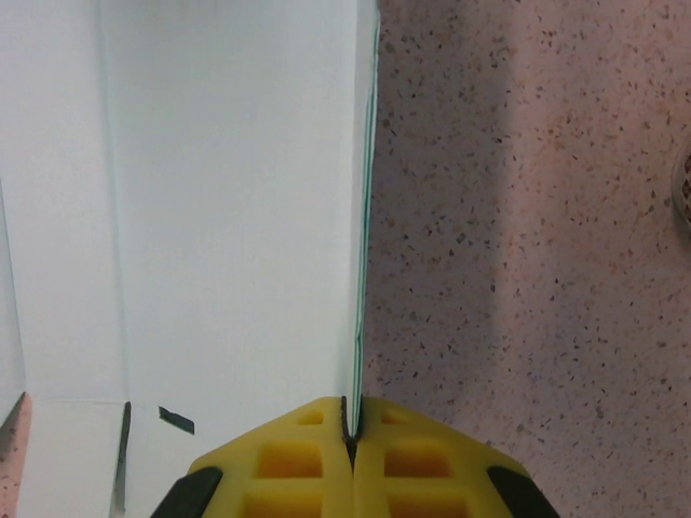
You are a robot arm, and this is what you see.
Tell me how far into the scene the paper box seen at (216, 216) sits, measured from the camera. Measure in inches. 6.1
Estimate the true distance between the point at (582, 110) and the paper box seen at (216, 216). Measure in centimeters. 16.3
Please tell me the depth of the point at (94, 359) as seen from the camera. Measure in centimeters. 16.3
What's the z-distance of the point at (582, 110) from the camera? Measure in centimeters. 18.5
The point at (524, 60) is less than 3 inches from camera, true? no
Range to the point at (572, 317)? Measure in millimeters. 201
